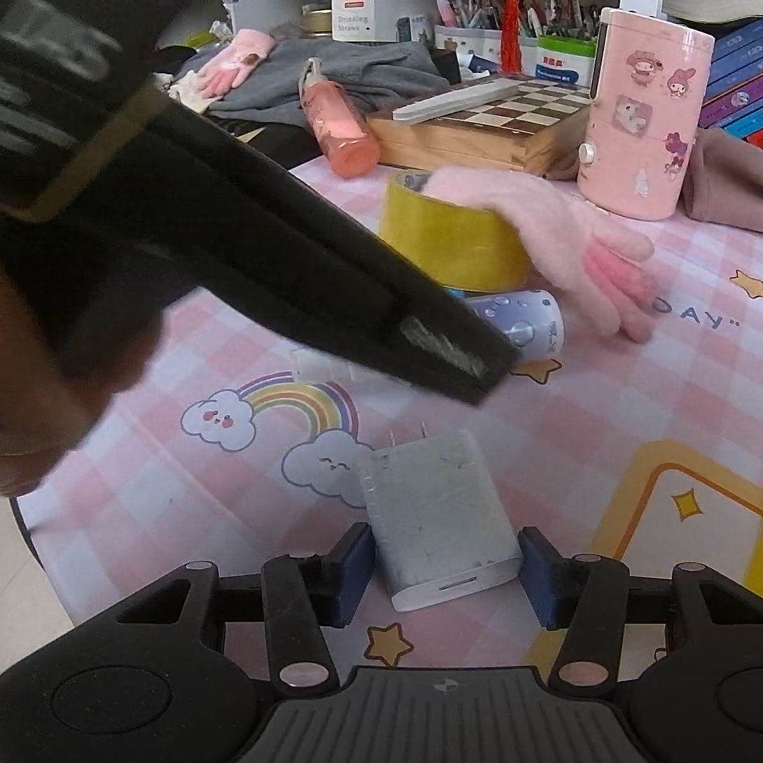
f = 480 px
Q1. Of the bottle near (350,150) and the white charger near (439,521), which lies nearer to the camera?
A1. Going with the white charger.

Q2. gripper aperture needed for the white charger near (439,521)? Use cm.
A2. I'd put it at 3.7 cm.

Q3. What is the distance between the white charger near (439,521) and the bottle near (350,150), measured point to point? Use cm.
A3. I get 31.6 cm.

